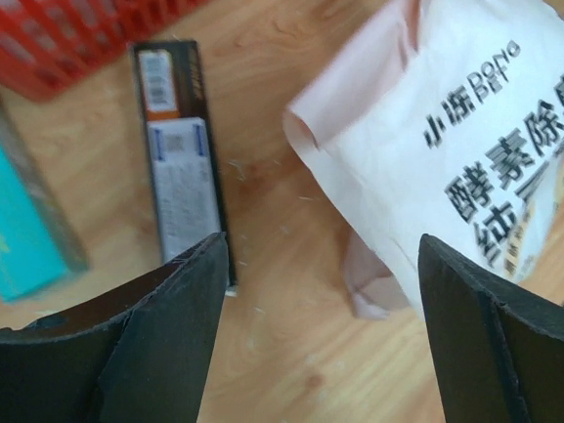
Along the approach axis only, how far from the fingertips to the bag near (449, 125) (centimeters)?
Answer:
5.7 cm along the approach axis.
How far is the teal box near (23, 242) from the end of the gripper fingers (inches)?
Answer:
The gap is 8.4 in.
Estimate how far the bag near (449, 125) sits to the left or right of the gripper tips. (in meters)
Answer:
Something like 0.054 m right.
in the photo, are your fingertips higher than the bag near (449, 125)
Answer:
No.
